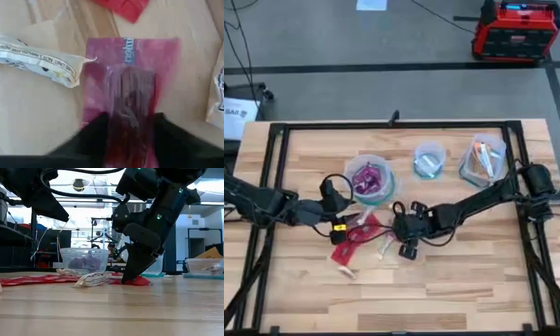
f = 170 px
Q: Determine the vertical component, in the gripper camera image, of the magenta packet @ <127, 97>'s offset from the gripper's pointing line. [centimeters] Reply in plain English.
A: Looking through the wrist camera, the vertical separation between the gripper's forward line and the magenta packet @ <127, 97> is 2.0 cm up.
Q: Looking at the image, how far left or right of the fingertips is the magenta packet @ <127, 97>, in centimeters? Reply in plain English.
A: Centering the tool tip on the magenta packet @ <127, 97> calls for a sideways translation of 0.3 cm left.
